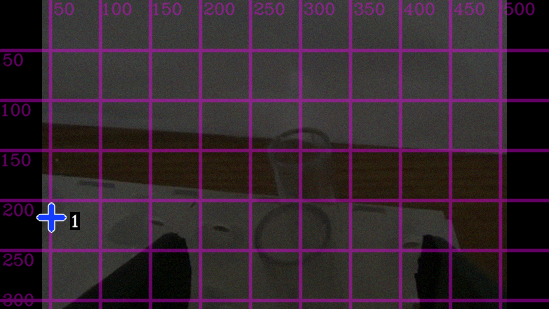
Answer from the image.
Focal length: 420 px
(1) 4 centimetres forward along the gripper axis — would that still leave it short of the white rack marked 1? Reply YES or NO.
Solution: NO.
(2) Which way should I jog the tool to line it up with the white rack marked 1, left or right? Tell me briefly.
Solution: Easy: left.
